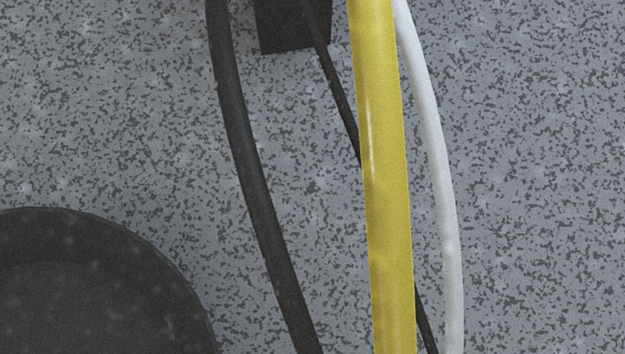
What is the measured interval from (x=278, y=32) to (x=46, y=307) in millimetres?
237

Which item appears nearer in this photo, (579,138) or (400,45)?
(400,45)

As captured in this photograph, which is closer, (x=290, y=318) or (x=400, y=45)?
(x=290, y=318)

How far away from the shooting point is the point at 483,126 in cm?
58.5

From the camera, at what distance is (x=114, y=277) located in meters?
0.550

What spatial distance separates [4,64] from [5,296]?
6.59 inches

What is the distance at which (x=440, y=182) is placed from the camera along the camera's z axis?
1.115 ft

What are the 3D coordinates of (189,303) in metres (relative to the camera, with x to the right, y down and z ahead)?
(-0.075, 0.077, 0.512)

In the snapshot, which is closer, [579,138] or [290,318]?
[290,318]

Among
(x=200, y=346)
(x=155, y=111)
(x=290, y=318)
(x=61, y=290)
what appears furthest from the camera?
(x=155, y=111)

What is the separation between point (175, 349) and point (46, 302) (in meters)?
0.090

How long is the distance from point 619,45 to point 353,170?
8.44 inches

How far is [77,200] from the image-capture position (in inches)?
22.42

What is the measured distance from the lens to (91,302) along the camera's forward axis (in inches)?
21.48

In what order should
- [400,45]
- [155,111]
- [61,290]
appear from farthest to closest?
[155,111], [61,290], [400,45]

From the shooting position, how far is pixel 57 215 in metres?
0.523

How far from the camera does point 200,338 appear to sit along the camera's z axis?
510 millimetres

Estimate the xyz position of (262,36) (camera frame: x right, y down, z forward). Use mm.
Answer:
(-34, -95, 569)

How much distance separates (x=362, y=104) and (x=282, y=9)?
11.90 inches

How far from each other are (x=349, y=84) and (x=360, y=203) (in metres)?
0.088

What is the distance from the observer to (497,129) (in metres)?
0.584

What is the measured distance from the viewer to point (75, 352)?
537 millimetres

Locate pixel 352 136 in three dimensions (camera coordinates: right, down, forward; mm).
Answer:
(15, -15, 312)
